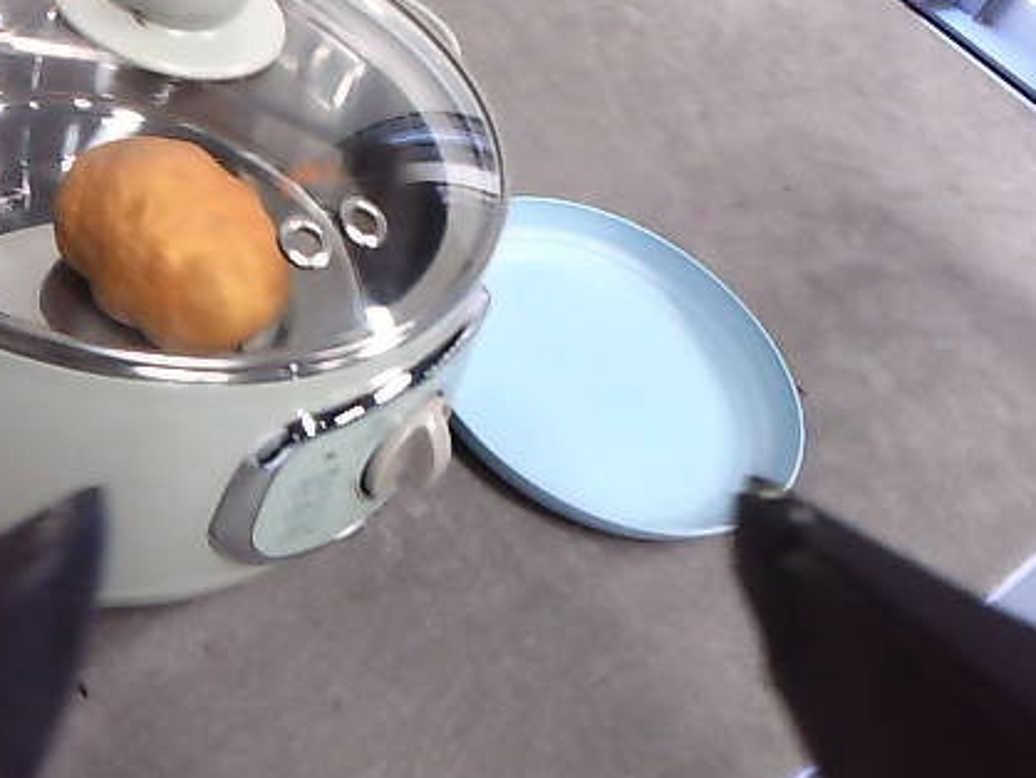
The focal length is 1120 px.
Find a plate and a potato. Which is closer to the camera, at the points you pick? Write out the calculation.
Plate: at (623, 395), depth ≈ 52.5 cm
Potato: at (172, 241), depth ≈ 36.0 cm
Depths: 36.0 < 52.5
Closer: potato
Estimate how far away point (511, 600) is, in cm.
43.5
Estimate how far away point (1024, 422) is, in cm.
63.1
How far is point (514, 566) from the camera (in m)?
0.446
